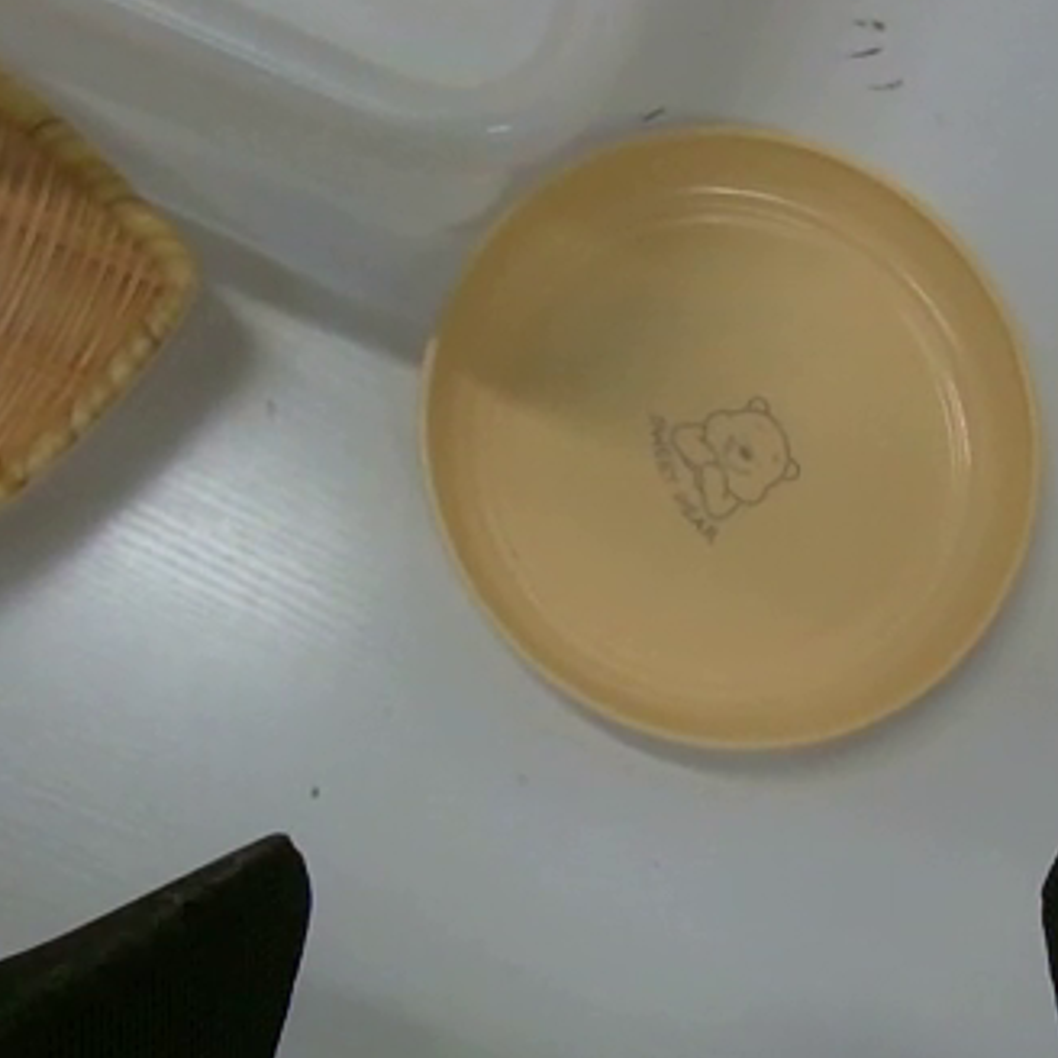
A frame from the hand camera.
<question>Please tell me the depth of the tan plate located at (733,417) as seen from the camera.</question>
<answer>415 millimeters</answer>
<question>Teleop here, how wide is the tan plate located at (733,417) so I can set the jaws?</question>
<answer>200 millimeters</answer>
